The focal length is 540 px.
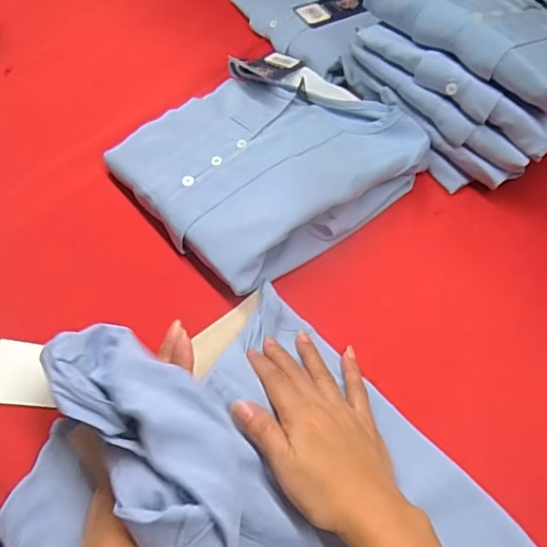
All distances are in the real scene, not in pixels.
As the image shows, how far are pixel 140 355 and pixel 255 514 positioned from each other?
0.433 feet

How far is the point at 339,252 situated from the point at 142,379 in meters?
0.262

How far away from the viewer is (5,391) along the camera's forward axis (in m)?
0.442

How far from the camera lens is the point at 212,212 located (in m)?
0.485

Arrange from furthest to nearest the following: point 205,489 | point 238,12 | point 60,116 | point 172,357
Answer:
point 238,12 > point 60,116 > point 172,357 > point 205,489

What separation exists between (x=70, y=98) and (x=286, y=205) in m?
0.331

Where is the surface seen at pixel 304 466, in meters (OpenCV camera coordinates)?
(0.020, 0.124, 0.346)

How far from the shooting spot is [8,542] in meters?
0.372

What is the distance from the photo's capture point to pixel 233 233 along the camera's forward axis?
47.1 centimetres

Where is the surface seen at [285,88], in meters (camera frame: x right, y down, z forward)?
(0.013, -0.204, 0.589)

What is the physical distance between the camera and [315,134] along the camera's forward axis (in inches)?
21.22

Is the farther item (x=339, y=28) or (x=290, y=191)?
(x=339, y=28)

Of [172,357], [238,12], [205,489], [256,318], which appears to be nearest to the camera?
[205,489]

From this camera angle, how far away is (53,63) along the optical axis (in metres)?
0.662

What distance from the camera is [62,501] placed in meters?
0.390

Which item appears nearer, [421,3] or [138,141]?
[421,3]

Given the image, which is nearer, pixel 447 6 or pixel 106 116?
pixel 447 6

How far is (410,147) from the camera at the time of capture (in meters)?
0.528

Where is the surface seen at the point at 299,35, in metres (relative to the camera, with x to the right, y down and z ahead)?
(0.031, -0.292, 0.659)

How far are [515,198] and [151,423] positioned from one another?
433 mm

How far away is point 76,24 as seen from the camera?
27.32 inches

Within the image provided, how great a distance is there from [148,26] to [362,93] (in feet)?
1.001

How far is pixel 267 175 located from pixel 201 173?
0.063 m
